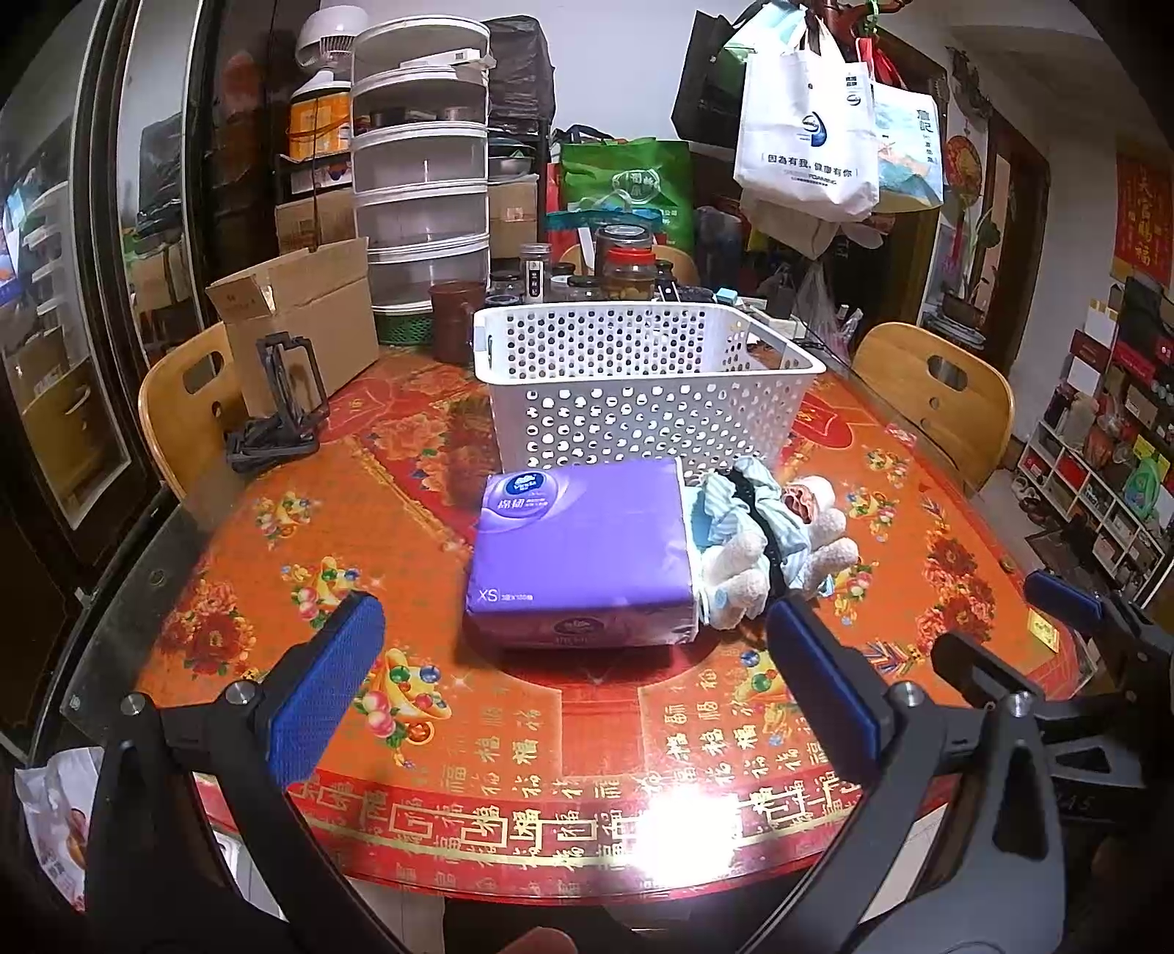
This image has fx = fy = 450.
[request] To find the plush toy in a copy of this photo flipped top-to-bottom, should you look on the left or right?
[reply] right
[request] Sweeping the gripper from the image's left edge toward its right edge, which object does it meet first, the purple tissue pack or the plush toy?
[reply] the purple tissue pack
